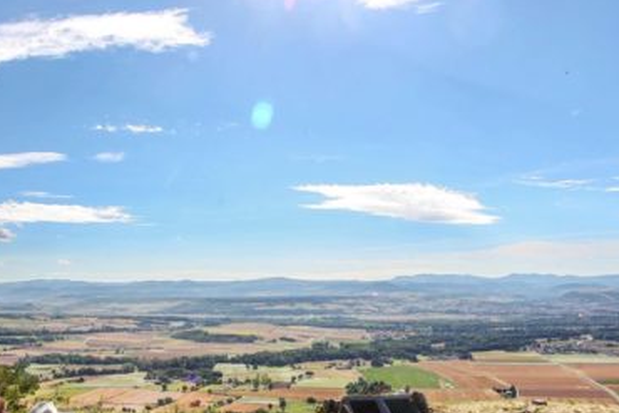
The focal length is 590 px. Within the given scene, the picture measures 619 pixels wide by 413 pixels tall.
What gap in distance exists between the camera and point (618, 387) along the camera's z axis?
61.1 meters

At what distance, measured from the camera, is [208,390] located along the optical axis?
76.3 m

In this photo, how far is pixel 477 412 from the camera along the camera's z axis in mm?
18504

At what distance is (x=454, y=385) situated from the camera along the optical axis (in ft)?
218

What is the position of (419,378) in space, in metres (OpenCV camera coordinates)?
(13.42, 22.13, 75.34)

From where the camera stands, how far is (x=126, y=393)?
72.0 meters

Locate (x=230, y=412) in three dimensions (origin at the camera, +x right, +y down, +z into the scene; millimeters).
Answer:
(-6946, 17995, 49197)

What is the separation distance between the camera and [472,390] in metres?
59.7

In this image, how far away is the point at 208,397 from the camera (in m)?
68.8

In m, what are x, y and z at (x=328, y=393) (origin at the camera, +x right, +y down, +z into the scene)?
(2.06, 22.77, 69.92)

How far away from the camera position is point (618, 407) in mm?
18000

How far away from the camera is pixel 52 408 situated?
6.50m
